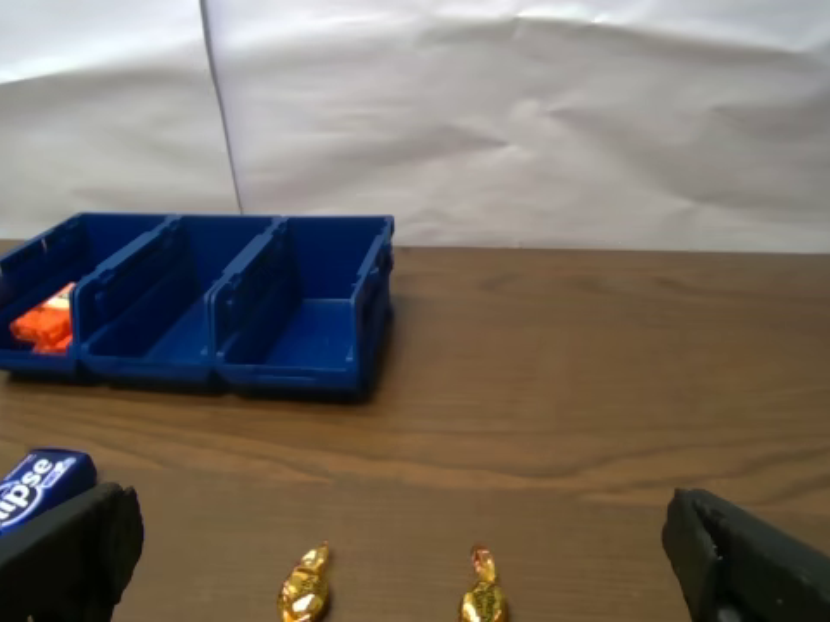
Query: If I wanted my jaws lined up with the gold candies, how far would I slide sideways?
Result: Left 1.9 inches.
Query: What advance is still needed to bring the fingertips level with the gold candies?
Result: 3.8 inches.
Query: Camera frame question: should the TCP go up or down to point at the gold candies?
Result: Down.
